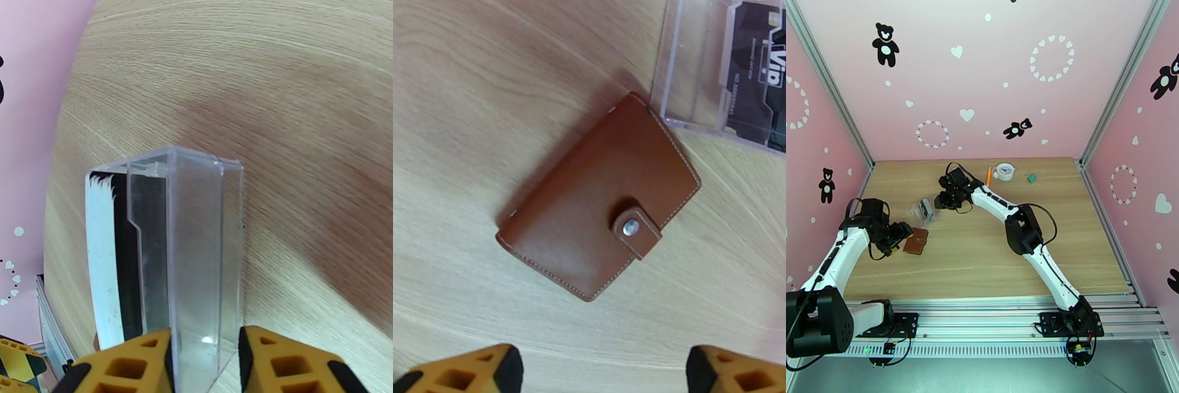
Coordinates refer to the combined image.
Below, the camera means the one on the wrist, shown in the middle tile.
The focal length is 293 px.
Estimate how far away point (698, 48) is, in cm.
15.8
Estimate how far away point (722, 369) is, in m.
0.070
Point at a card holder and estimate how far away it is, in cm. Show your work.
Pixel: (597, 208)
Endpoints: (539, 273), (673, 134)
Size in the image = √((673 − 539)² + (273 − 134)²) = 193 px
Physical size ≈ 10.4 cm
Depth = focal length × physical size ÷ size in the image = 293 × 10.4 ÷ 193 = 15.8 cm
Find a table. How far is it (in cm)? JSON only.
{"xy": [423, 139], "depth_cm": 12.0}
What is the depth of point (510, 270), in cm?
16.6
